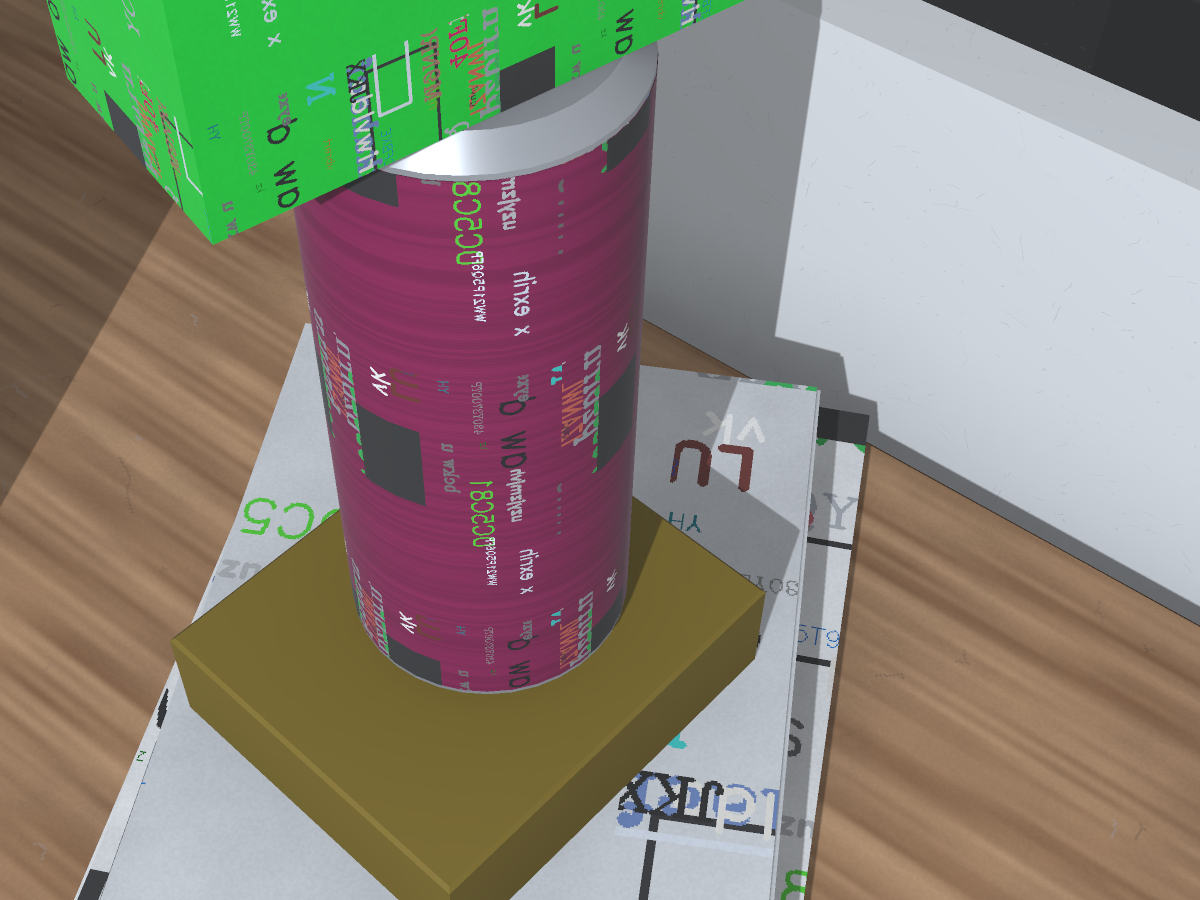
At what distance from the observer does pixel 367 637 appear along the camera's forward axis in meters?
0.331

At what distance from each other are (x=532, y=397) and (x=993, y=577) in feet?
0.639

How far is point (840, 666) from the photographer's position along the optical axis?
0.400 meters

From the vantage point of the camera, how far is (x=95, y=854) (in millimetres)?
357

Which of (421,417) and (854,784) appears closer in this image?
(421,417)

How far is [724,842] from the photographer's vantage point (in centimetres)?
33.4

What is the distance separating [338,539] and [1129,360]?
0.181 m

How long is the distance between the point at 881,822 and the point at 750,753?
0.047 metres

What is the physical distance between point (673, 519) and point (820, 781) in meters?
0.066

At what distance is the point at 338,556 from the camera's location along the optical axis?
343 mm

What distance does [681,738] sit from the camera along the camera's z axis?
34.8 centimetres

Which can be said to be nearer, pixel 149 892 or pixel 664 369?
pixel 149 892

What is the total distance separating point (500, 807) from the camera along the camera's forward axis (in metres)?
0.309

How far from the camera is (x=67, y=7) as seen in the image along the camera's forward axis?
20.9cm

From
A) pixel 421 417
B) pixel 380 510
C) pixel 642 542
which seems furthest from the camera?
pixel 642 542

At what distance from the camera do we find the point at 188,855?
0.330 m

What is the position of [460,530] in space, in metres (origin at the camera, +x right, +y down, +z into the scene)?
(-0.023, 0.013, 0.280)

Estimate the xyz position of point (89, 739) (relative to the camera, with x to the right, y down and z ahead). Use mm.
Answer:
(-113, 64, 384)

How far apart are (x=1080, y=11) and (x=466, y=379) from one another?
1471 mm

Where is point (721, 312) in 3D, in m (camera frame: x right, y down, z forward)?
(0.033, -0.037, 0.468)

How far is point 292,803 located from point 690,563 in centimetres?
9.1

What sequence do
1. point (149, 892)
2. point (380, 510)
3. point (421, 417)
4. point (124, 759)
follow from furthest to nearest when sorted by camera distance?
point (124, 759)
point (149, 892)
point (380, 510)
point (421, 417)
